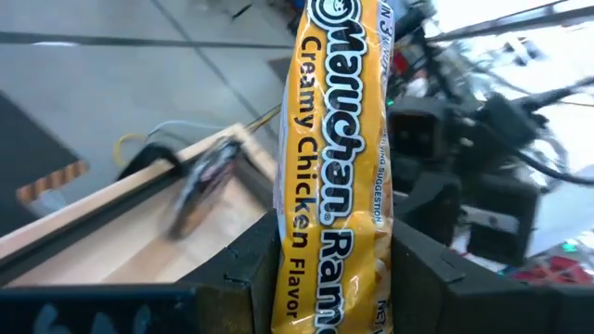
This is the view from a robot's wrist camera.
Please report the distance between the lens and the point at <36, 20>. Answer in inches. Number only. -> 62.4
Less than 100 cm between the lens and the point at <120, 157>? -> Nope
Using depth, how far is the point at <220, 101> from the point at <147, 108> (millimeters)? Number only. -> 782
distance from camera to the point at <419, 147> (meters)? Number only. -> 0.250
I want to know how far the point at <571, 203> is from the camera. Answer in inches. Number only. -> 143.4
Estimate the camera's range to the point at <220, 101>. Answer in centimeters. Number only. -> 253.5
